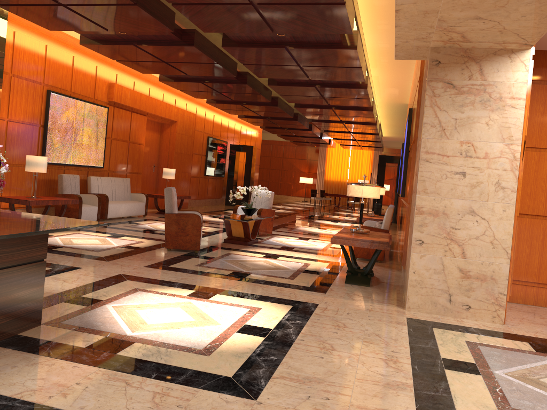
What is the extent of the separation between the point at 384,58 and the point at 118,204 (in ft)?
22.5

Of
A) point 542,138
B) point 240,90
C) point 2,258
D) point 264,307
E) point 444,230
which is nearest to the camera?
point 2,258

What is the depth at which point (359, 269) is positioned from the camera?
6522 mm

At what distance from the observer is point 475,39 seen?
4.52m

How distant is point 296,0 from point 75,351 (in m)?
4.21

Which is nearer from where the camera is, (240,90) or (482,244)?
(482,244)

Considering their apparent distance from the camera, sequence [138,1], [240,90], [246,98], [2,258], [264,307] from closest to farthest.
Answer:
[2,258] < [264,307] < [138,1] < [240,90] < [246,98]

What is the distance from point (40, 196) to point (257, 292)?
5504 millimetres

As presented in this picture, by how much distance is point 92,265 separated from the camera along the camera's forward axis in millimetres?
5717

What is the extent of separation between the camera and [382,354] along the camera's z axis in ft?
11.6

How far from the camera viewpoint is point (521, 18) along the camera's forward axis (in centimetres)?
389

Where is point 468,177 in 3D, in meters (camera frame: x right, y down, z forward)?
(1.96, -0.09, 4.78)

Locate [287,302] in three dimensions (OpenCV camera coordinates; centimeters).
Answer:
(14, 118, 479)

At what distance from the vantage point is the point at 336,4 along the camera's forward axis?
5402mm

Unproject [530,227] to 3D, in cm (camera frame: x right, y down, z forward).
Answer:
(307, 49, 564)

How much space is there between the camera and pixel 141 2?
611 centimetres

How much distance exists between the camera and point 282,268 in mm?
6645

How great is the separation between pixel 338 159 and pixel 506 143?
24935mm

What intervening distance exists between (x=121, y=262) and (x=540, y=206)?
519 cm

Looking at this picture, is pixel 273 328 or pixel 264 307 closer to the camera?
pixel 273 328

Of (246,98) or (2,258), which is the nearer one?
(2,258)

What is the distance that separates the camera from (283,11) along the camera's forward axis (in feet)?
18.9

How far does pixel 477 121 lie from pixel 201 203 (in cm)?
1353
